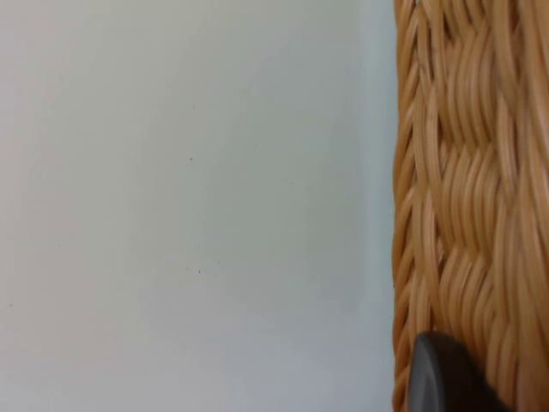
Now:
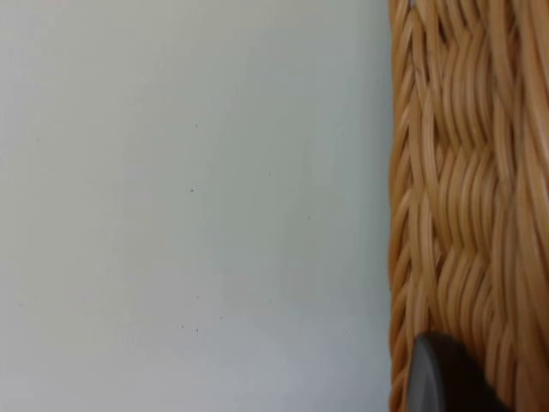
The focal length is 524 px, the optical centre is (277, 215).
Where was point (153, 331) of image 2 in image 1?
[165, 270]
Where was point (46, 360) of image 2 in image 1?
[81, 289]
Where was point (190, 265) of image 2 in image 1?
[192, 218]
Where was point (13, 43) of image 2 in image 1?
[48, 43]
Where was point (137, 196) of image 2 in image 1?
[148, 161]
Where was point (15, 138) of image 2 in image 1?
[52, 116]
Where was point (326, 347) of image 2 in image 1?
[311, 290]
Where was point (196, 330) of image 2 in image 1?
[200, 270]
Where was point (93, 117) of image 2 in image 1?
[111, 99]
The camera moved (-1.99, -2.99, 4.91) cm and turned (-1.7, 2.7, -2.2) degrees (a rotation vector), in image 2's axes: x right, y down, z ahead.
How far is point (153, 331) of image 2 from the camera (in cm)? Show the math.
Same point in image 1: (165, 270)
Lens distortion: small
Corrected for the turn = (165, 270) rotated by (1.7, -2.7, 2.2) degrees = (137, 250)
Parallax in y = 250 - 331 = -81 px
Pixels from centre = 250 - 215 = 35 px
Depth = (focal length · move down - pixels from centre · move ahead) / parallax = (524 · (-2.99) - 35 · 4.91) / (-81) = (-1566.76 - 171.85) / (-81) = -1738.61 / (-81) = 21.5 cm
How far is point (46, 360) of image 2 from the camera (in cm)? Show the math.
Same point in image 1: (81, 289)
Lens distortion: small
Corrected for the turn = (81, 289) rotated by (1.7, -2.7, 2.2) degrees = (51, 266)
Parallax in y = 266 - 360 = -94 px
Pixels from centre = 266 - 215 = 51 px
Depth = (focal length · move down - pixels from centre · move ahead) / parallax = (524 · (-2.99) - 51 · 4.91) / (-94) = (-1566.76 - 250.41) / (-94) = -1817.17 / (-94) = 19.3 cm
